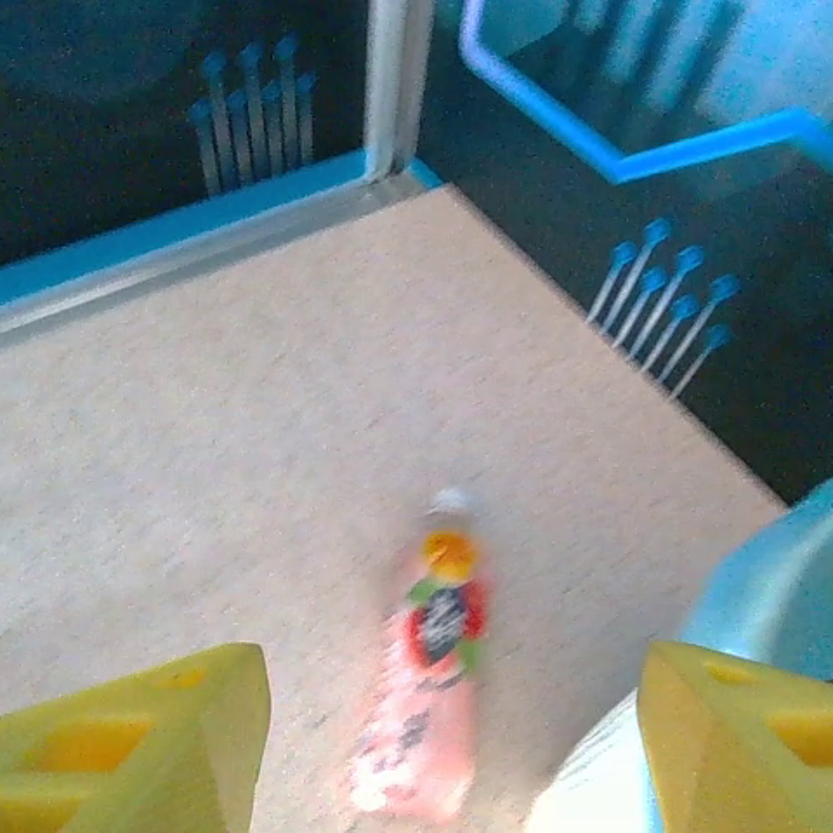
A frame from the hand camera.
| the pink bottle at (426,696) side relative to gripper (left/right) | left |
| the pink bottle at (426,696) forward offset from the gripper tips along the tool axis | 8 in |
